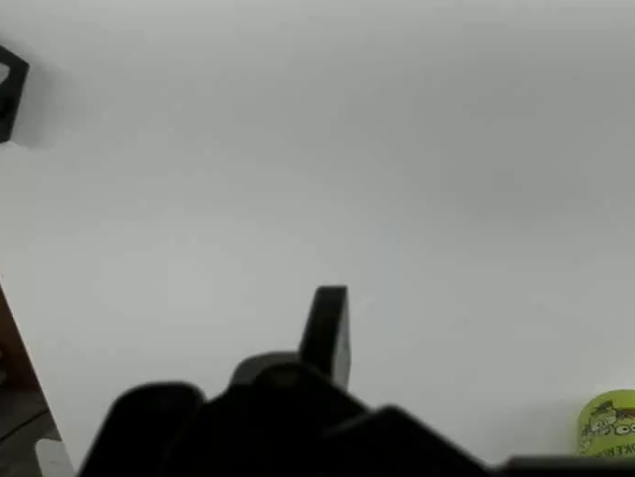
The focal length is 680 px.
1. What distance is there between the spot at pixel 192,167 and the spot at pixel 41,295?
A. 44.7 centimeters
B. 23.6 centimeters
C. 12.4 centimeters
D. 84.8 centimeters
B
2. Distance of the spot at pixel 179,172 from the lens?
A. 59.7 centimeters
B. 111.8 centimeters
A
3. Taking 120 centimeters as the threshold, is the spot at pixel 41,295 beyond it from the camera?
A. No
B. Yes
A
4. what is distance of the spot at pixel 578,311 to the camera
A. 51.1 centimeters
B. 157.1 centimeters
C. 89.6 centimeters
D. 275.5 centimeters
A
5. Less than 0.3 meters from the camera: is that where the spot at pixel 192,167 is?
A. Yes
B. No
B
